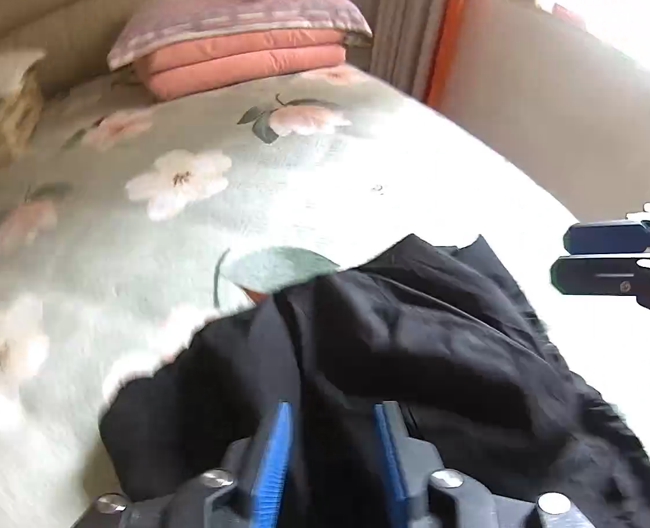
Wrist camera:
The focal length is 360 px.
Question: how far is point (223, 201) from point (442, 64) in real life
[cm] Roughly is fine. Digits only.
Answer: 132

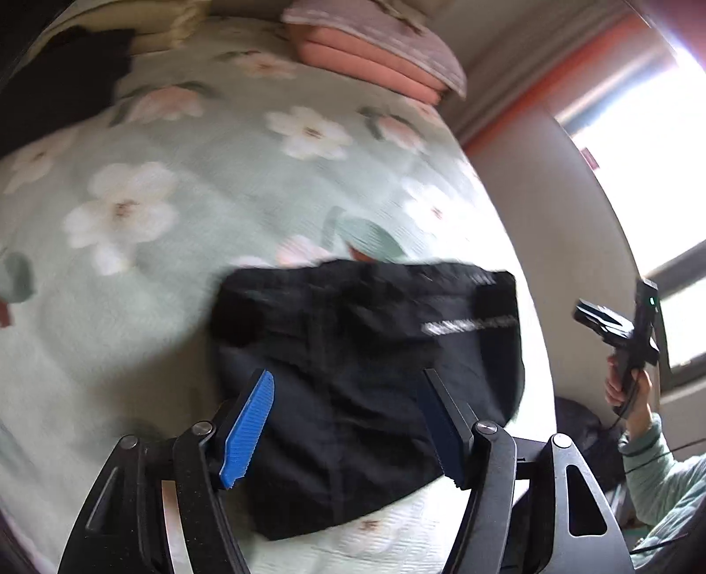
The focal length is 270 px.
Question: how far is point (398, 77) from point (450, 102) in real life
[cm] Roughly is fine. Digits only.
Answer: 79

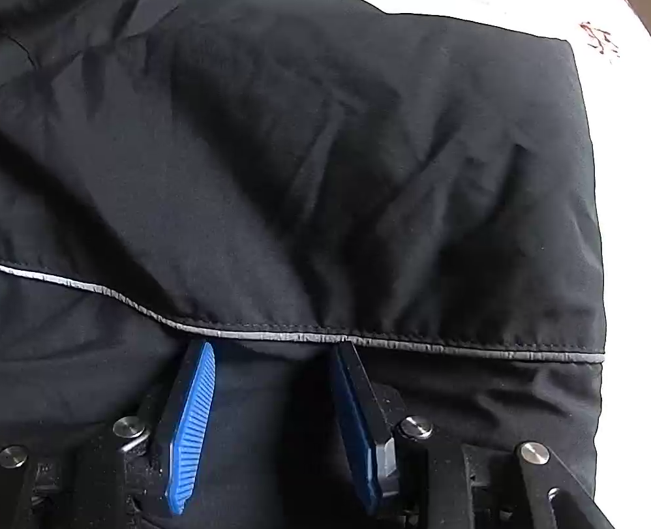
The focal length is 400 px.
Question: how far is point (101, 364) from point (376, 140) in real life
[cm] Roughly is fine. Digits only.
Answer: 10

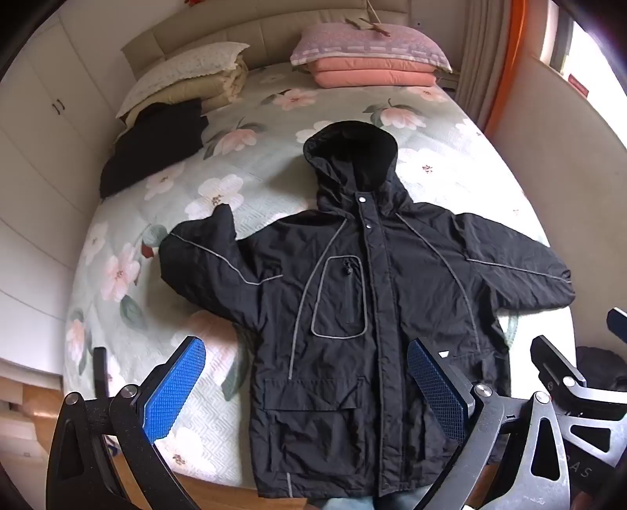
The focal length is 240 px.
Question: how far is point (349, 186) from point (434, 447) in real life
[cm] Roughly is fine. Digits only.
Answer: 62

